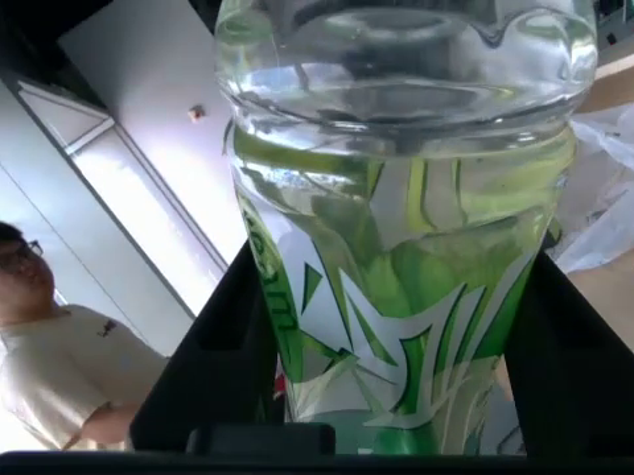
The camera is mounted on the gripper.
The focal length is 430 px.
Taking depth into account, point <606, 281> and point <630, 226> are 77 mm apart.
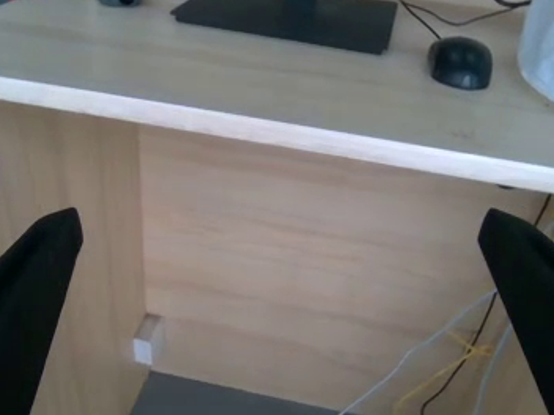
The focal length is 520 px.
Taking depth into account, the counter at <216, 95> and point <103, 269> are 548 mm apart.
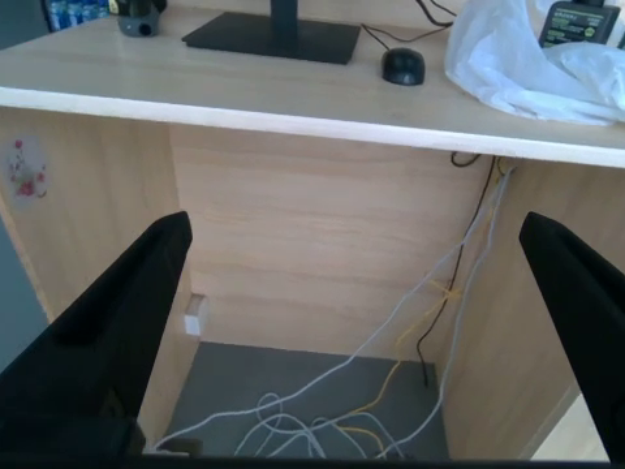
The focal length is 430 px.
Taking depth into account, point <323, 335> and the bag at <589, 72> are 982 mm apart.
